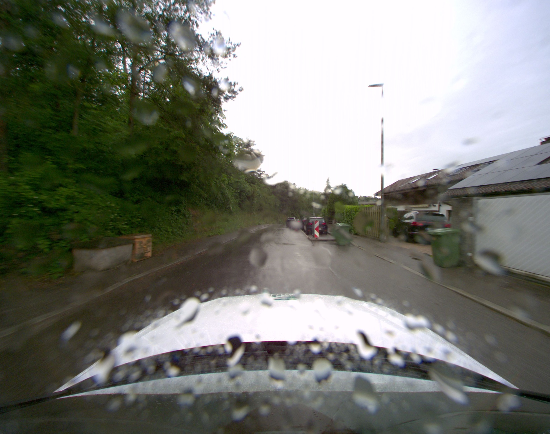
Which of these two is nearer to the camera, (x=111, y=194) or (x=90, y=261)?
(x=90, y=261)

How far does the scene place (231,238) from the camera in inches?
544

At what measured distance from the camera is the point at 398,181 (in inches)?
1047

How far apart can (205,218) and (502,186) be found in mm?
17568

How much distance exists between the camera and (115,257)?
18.9 feet

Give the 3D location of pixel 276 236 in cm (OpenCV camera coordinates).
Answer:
(-15, 154, 1531)

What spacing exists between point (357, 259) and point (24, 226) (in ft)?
29.3

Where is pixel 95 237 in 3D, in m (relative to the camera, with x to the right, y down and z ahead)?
(-5.53, 0.65, 6.20)

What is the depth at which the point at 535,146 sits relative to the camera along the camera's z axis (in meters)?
13.1

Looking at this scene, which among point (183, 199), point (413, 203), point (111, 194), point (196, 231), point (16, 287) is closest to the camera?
point (16, 287)

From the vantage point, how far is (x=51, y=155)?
6.50 meters

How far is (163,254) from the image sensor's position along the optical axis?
25.2 feet

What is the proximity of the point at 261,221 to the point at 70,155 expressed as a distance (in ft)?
111

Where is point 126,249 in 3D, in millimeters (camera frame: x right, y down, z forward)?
(-4508, 981, 6099)

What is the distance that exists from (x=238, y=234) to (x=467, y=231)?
14094 millimetres

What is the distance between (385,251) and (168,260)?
317 inches

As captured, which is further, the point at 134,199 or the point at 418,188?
the point at 418,188

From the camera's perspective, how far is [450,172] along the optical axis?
1800 cm

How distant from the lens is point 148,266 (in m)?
6.10

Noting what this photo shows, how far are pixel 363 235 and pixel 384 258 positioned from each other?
649cm

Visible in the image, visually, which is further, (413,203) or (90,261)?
(413,203)

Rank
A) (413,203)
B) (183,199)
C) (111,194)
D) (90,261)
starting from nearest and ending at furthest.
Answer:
1. (90,261)
2. (111,194)
3. (183,199)
4. (413,203)

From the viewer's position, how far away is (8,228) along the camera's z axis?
4.99 m
